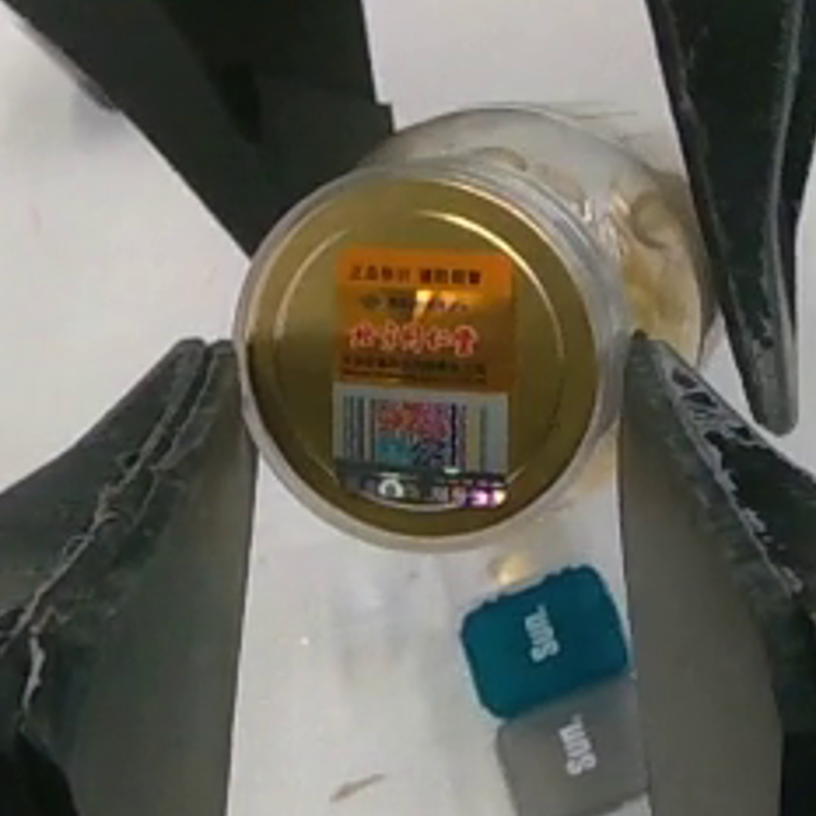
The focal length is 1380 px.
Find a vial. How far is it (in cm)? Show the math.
Position in the image: (446, 306)
Edges: (364, 167), (592, 486)
Span in pixels = sqrt((592 - 364)^2 + (486 - 167)^2) = 392 px
Actual span ≈ 3.9 cm
Distance from the camera = focal length * actual span / span in pixels = 1380 * 3.9 / 392 = 13.7 cm
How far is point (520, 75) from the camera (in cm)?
45.1
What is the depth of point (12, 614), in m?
0.08
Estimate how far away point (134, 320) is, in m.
0.45
